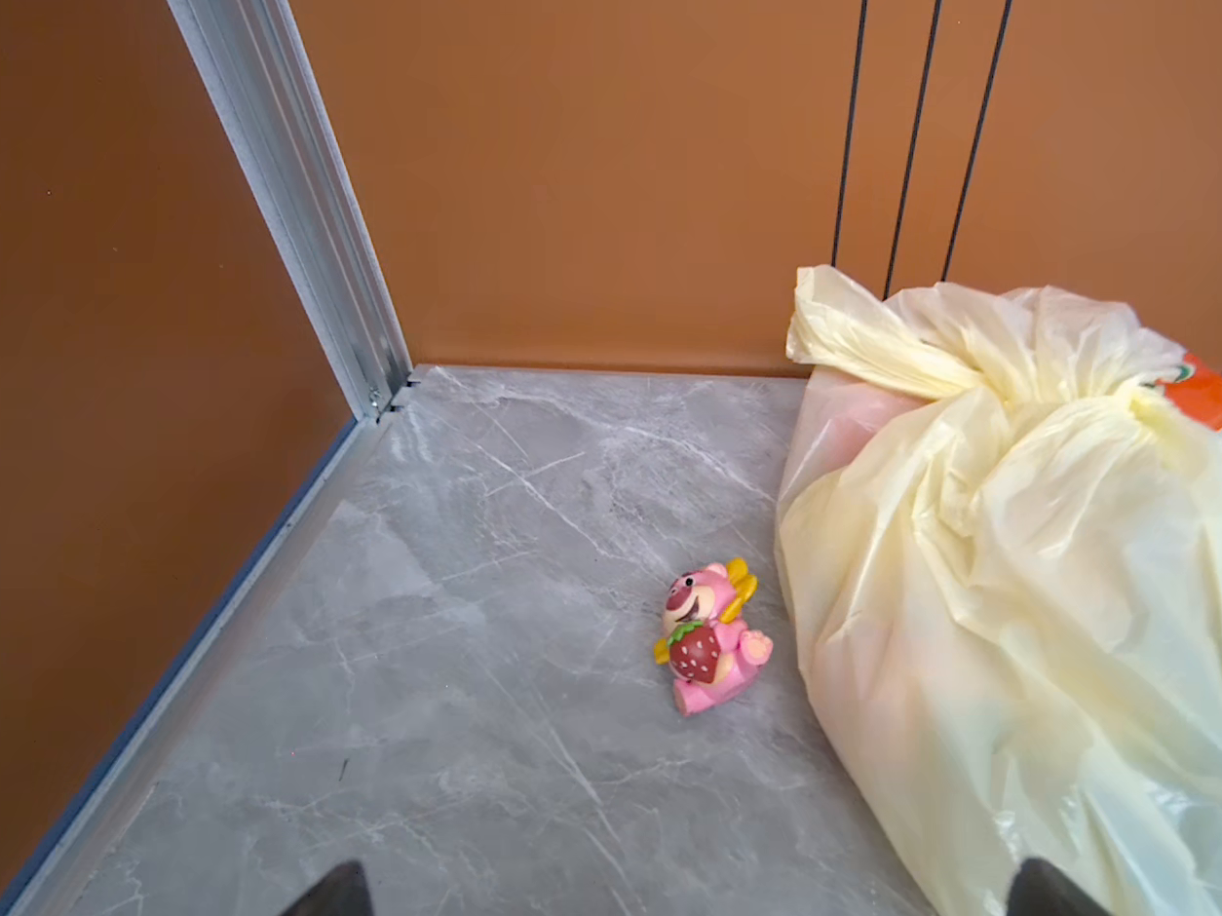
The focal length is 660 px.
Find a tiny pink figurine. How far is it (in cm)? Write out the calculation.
Pixel: (714, 651)
Endpoints: (687, 575), (737, 694)
Apparent size = √((737 - 687)² + (694 - 575)²) = 129 px
Real size ≈ 5.2 cm
Distance = focal length · real size / apparent size = 660 · 5.2 / 129 = 26.6 cm
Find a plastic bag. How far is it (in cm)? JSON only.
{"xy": [1091, 692], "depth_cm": 19.0}
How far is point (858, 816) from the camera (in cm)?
25.8
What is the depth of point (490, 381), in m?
0.47
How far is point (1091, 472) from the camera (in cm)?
21.9
